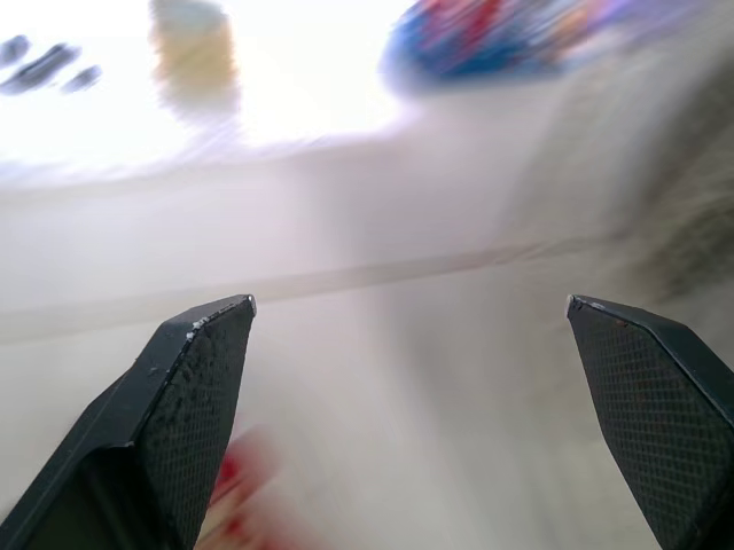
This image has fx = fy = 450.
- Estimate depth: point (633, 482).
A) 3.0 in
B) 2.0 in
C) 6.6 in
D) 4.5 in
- A
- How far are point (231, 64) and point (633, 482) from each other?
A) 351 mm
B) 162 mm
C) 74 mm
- A
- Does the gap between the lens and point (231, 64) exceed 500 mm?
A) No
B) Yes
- A
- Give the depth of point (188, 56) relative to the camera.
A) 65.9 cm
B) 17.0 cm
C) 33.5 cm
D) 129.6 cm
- C
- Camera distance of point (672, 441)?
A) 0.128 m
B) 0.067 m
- B
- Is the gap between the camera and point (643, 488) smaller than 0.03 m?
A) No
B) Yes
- A
